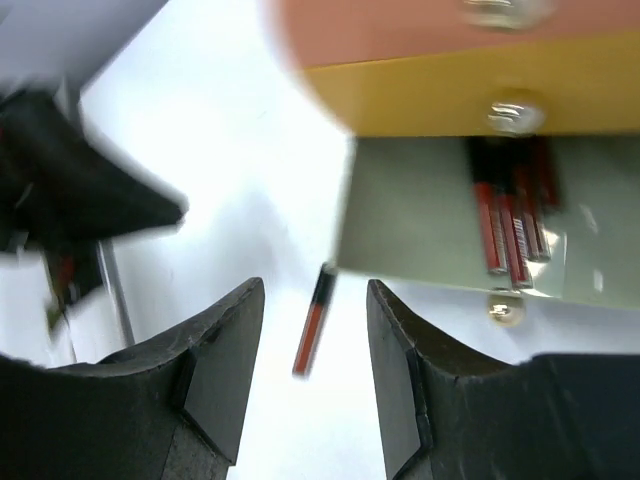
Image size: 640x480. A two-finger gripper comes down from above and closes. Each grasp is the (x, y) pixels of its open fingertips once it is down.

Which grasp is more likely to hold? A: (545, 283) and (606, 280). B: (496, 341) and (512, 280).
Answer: B

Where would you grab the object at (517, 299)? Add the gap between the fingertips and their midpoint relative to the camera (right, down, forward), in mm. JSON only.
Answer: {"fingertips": [[479, 328], [537, 291]], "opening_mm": 45, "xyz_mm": [121, 50, 265]}

